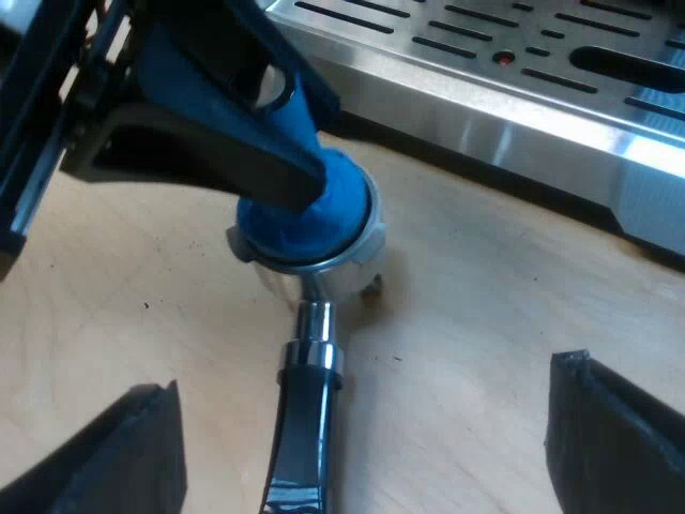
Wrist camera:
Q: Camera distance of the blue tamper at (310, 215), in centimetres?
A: Approx. 23.7 cm
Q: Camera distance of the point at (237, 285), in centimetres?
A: Approx. 32.8 cm
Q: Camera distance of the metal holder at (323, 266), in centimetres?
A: Approx. 24.6 cm
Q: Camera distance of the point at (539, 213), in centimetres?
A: Approx. 32.9 cm
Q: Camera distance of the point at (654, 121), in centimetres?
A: Approx. 27.7 cm
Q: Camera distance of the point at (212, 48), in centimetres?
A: Approx. 21.6 cm
